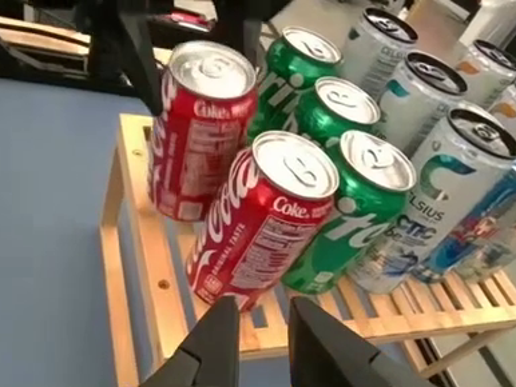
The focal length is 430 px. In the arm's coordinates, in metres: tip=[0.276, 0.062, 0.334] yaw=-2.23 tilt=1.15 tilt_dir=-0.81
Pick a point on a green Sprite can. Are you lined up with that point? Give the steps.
Green Sprite can: at (376, 168)
Going straight down, the gripper lands: below the picture
Offset right in the picture ≈ 0.099 m
Offset up in the picture ≈ 0.161 m
Picture right, in the arm's axes = (cos(yaw), sin(yaw)) = (cos(-2.23), sin(-2.23)) = (-0.612, -0.790)
Picture up, in the arm's axes = (-sin(yaw), cos(yaw)) = (0.790, -0.612)
Move = offset right × picture right + offset up × picture up = 0.099 × (-0.612, -0.790) + 0.161 × (0.790, -0.612) = (0.067, -0.177) m
New position = tip + move = (0.276, 0.062) + (0.067, -0.177) = (0.343, -0.115) m
Length of the move = √(0.067² + (-0.177)²) = 0.189 m
Lined up (within 0.02 m)? 0.189 ≥ 0.02, so no
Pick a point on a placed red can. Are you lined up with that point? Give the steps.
Placed red can: at (272, 206)
Going straight down, the gripper lands: below the picture
Offset right in the picture ≈ 0.030 m
Offset up in the picture ≈ 0.113 m
Picture right, in the arm's axes = (cos(yaw), sin(yaw)) = (cos(-2.23), sin(-2.23)) = (-0.612, -0.790)
Picture up, in the arm's axes = (-sin(yaw), cos(yaw)) = (0.790, -0.612)
Move = offset right × picture right + offset up × picture up = 0.030 × (-0.612, -0.790) + 0.113 × (0.790, -0.612) = (0.071, -0.093) m
New position = tip + move = (0.276, 0.062) + (0.071, -0.093) = (0.347, -0.031) m
Length of the move = √(0.071² + (-0.093)²) = 0.117 m
Lined up (within 0.02 m)? 0.117 ≥ 0.02, so no
